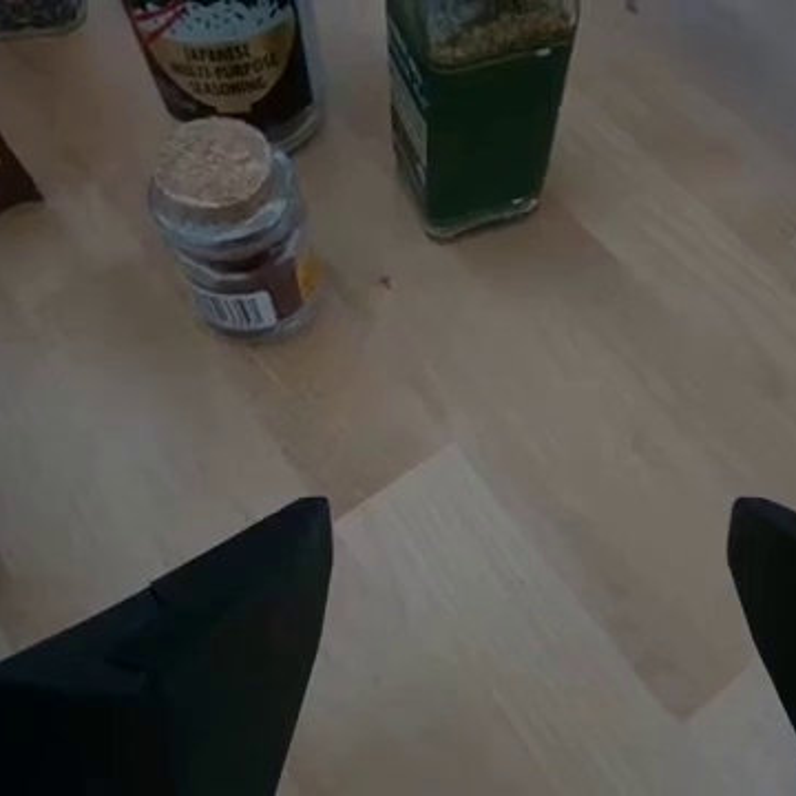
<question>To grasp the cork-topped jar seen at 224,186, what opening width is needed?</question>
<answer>3.7 centimeters, roughly.</answer>
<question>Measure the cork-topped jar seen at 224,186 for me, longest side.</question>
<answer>6.4 centimeters, roughly.</answer>
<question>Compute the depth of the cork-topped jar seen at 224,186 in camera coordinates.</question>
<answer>Estimated at 18.3 centimeters.</answer>
